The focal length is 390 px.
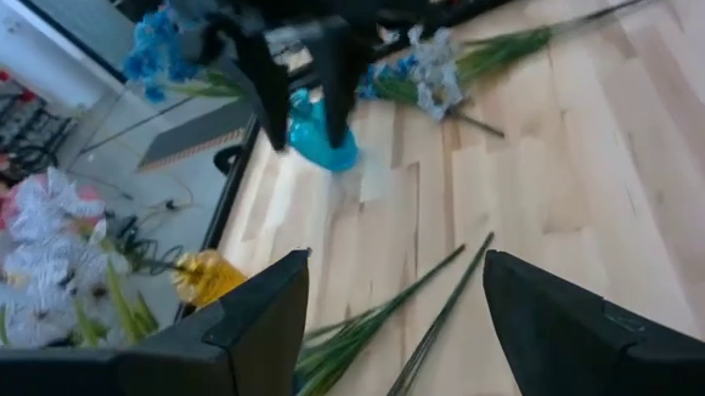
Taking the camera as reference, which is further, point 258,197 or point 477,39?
point 258,197

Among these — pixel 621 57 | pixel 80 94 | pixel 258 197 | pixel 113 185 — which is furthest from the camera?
pixel 80 94

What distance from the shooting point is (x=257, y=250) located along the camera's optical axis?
1.947 ft

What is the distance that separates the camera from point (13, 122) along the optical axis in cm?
487.1

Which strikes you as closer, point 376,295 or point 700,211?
point 700,211

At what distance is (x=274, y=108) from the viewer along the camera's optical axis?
12.01 inches

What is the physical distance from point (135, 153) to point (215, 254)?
3675mm

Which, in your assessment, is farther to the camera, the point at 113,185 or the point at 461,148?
the point at 113,185

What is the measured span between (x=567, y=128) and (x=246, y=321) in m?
0.448

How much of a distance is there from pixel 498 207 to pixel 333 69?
0.250 meters

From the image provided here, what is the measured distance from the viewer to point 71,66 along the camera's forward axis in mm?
5003

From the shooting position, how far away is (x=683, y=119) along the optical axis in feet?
1.180

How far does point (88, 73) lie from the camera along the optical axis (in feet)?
16.759

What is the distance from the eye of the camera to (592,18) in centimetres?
49.2

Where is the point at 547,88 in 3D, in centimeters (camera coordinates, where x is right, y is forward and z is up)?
(23.7, 46.9, 13.3)

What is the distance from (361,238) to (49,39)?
235.23 inches

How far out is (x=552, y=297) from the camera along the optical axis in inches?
2.95

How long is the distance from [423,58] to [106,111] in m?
5.591

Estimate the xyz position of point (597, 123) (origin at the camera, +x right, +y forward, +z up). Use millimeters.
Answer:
(259, 407, 79)

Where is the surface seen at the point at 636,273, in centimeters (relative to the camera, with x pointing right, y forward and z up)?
(23.0, 31.0, -6.2)

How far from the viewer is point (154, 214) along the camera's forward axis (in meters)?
2.792

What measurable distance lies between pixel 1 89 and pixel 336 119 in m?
6.393

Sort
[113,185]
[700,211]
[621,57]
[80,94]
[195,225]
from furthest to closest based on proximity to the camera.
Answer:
1. [80,94]
2. [113,185]
3. [195,225]
4. [621,57]
5. [700,211]
